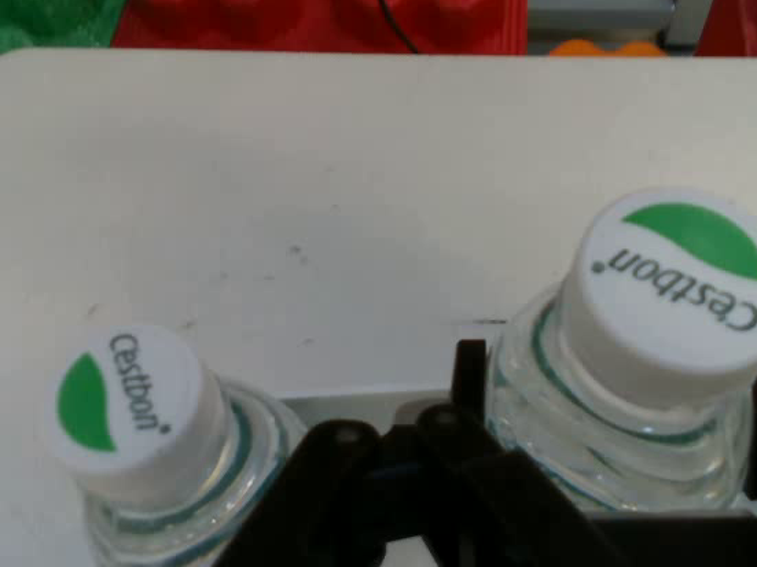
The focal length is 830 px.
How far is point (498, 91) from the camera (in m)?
0.450
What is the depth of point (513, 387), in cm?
15.5
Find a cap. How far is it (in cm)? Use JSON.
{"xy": [679, 288], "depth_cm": 13.2}
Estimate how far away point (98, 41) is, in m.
0.620
